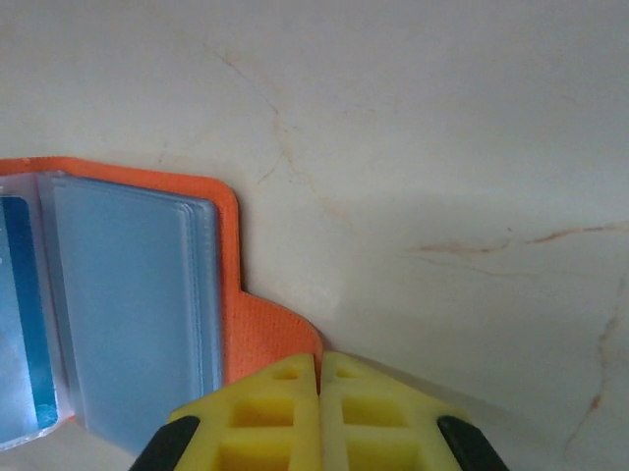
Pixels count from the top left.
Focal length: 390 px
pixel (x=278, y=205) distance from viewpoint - 9 cm
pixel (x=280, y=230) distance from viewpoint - 10 cm
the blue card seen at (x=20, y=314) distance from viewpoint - 12 cm
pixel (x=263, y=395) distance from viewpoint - 7 cm
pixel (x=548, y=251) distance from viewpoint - 7 cm
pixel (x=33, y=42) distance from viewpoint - 12 cm
